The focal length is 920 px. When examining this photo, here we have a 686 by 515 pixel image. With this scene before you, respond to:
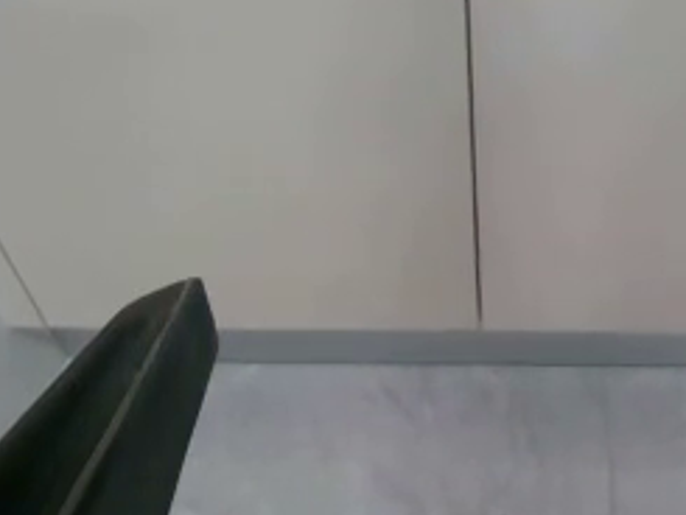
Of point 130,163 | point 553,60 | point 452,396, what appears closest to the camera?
point 553,60

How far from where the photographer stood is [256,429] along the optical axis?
3.359ft

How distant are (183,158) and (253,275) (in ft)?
0.468

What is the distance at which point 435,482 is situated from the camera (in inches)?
36.84

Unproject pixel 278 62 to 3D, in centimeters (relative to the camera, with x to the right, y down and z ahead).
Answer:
(-4.4, -14.3, 71.5)

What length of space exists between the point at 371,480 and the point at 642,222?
15.49 inches

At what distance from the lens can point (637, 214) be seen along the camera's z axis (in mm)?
765

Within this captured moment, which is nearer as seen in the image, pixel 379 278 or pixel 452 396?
pixel 379 278

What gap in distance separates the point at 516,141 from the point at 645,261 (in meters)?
0.179

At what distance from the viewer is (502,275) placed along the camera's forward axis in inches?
33.17

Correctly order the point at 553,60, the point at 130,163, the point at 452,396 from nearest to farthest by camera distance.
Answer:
the point at 553,60 < the point at 130,163 < the point at 452,396

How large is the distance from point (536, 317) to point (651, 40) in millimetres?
312

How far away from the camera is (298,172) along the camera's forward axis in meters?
0.789

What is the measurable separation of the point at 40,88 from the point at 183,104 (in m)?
0.110

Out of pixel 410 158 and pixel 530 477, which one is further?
pixel 530 477

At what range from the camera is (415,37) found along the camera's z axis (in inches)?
26.83

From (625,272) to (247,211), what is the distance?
13.49 inches

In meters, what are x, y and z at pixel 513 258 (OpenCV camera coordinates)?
(0.157, 0.001, 0.825)

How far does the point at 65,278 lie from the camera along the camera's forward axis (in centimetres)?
92.9

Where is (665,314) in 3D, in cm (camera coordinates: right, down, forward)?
(31.0, 5.4, 84.8)

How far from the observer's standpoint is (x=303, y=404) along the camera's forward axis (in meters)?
1.041

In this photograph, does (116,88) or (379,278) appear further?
(379,278)

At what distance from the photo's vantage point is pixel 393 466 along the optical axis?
96.0 centimetres
